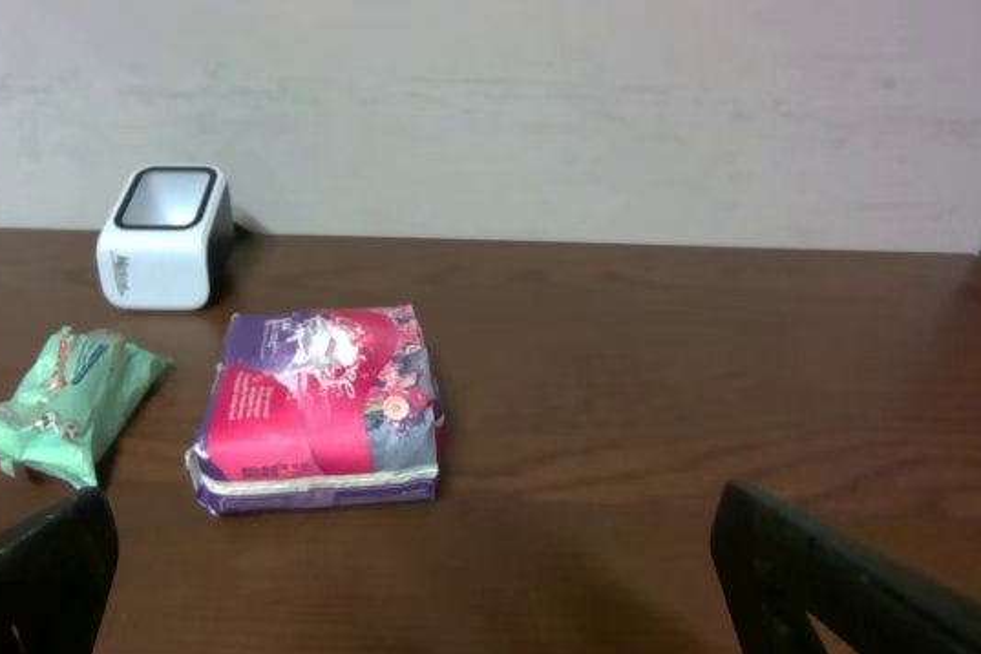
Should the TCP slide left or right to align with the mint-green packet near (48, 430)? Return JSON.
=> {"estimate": "left"}
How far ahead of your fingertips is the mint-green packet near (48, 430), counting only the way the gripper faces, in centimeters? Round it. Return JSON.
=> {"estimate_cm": 19}
